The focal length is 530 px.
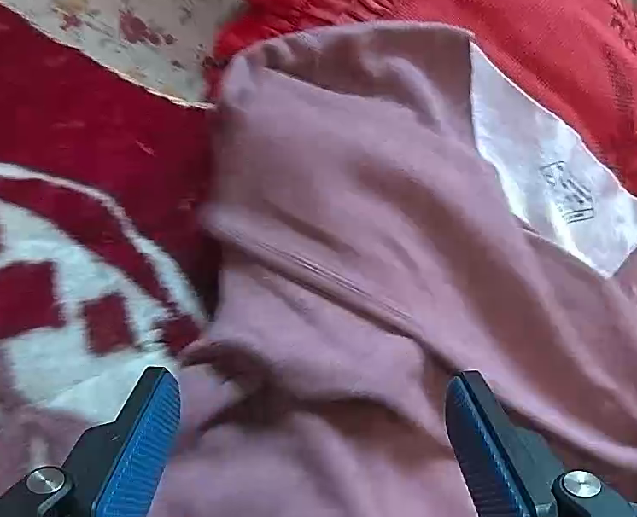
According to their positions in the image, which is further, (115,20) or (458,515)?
(115,20)

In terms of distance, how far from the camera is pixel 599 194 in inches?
11.29

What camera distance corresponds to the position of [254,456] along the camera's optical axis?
155mm

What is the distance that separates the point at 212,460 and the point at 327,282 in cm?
7.4

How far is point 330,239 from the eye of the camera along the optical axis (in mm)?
198

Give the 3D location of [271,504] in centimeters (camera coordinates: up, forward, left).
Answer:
(-7.4, 14.6, 1.4)

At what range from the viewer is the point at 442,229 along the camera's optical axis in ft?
0.700

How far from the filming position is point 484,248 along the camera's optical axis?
0.220 metres

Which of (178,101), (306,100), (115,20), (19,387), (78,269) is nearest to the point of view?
(19,387)

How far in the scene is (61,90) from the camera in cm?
21.4

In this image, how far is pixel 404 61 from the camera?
0.244m

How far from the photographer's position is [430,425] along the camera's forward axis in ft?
0.640

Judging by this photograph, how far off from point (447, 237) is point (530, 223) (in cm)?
7.7

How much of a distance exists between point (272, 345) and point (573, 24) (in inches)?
10.27

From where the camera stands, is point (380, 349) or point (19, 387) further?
point (380, 349)

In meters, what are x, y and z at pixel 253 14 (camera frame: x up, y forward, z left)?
(0.145, 0.287, 0.038)

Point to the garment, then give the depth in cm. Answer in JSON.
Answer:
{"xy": [361, 295], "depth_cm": 19.1}

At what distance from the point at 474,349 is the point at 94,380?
15.3cm
